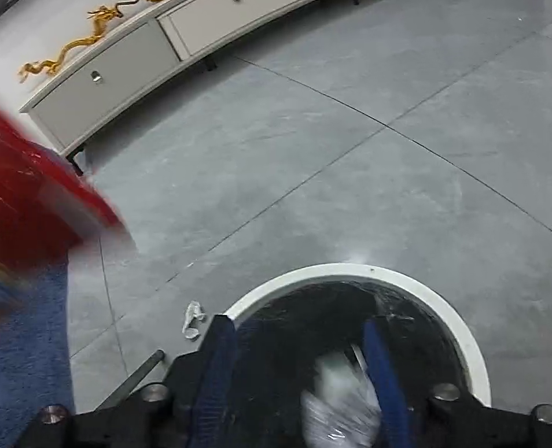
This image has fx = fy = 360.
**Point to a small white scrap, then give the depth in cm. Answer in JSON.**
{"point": [193, 322], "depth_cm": 66.1}

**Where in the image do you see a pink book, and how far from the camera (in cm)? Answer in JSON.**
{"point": null, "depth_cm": null}

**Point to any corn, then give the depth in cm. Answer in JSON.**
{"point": null, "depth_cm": null}

